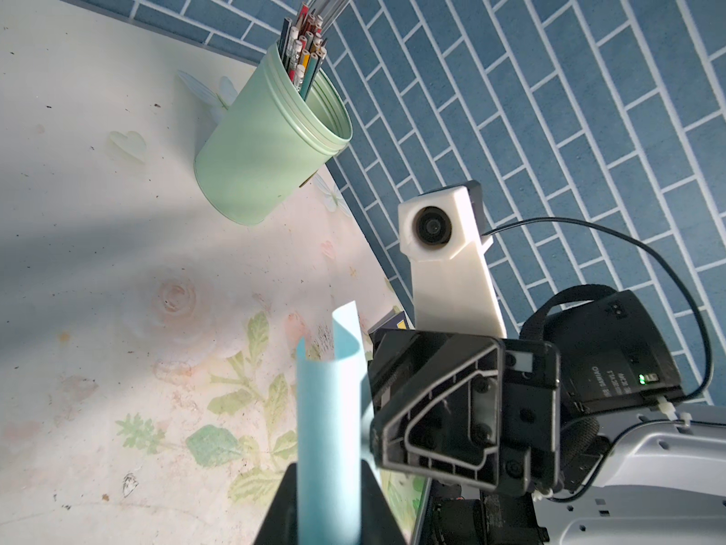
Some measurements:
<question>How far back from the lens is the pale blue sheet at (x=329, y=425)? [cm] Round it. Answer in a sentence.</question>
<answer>The z-distance from the camera to the pale blue sheet at (x=329, y=425) is 6 cm.</answer>
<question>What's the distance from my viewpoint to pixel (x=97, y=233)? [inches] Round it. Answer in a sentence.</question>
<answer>The camera is separated from pixel (x=97, y=233) by 9 in.</answer>
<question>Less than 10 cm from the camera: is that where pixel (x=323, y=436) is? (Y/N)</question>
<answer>Y</answer>
